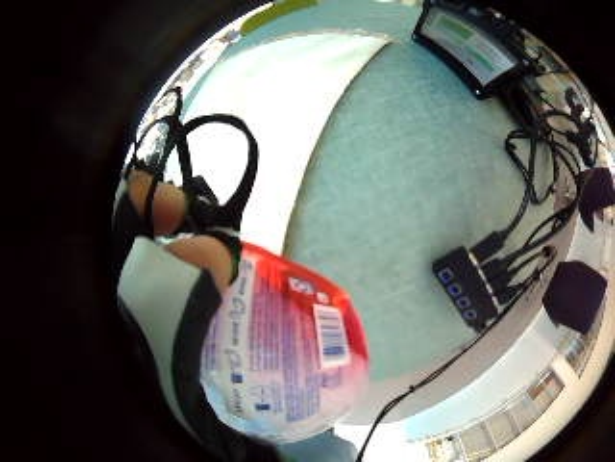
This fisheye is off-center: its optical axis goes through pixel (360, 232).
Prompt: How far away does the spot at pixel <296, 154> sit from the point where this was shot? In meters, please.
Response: Roughly 0.123 meters from the viewpoint.

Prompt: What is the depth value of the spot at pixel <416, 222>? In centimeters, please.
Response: Around 14.0 centimeters.

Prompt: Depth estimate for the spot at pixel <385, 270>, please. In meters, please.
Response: The spot at pixel <385, 270> sits about 0.149 meters away.

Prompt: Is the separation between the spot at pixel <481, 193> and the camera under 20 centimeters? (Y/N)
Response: Y

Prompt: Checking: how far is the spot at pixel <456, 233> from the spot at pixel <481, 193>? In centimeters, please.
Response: Around 5.5 centimeters, point to point.

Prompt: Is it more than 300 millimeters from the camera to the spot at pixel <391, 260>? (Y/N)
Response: N

